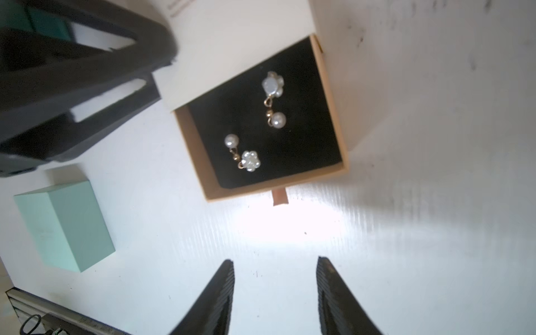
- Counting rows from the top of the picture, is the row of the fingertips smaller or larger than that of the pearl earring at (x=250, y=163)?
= larger
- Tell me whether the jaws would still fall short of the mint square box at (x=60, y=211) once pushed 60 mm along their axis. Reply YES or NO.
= YES
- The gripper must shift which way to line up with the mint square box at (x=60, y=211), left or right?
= left
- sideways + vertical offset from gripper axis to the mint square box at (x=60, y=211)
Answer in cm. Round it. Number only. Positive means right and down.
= -23, 5
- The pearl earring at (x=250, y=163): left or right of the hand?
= left
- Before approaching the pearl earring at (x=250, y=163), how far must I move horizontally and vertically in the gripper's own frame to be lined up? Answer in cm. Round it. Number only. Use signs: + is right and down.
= -1, -4
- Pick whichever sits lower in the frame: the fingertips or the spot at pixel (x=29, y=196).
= the fingertips
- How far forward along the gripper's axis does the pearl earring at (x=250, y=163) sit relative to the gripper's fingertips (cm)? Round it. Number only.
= 4
